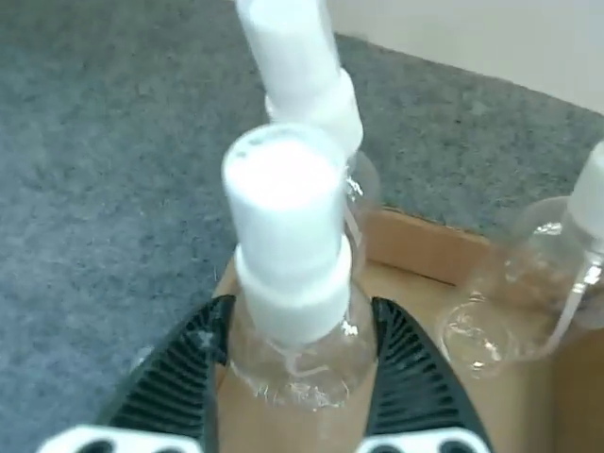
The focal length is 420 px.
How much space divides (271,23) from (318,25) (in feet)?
0.033

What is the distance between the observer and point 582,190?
0.343 ft

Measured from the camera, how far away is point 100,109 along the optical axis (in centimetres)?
26.8

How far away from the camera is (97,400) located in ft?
0.593

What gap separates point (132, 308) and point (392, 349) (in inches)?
5.74

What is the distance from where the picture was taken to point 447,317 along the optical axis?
0.202 meters

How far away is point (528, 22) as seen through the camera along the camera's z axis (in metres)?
0.257

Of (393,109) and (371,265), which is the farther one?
(393,109)

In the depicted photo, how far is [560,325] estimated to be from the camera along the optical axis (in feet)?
0.465

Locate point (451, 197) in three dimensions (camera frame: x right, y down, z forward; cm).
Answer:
(7.8, -1.7, 24.1)

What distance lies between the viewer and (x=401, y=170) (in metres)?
0.250

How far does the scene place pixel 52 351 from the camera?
19.1cm

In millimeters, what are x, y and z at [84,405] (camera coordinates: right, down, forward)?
(-96, 75, 180)

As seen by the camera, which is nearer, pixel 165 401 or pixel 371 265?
pixel 165 401

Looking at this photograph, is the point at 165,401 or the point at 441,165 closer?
the point at 165,401

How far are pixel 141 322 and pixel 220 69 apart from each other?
17.9 centimetres

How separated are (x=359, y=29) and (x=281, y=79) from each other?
0.790ft

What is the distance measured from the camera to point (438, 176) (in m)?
0.249

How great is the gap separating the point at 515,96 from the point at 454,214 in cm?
10.9

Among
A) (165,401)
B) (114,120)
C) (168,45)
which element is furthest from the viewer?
(168,45)

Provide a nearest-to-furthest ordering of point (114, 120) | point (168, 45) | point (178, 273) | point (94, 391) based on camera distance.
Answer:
point (94, 391), point (178, 273), point (114, 120), point (168, 45)

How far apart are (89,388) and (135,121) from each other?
0.158 meters

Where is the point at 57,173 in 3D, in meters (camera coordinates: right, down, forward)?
(-0.145, -0.031, 0.242)
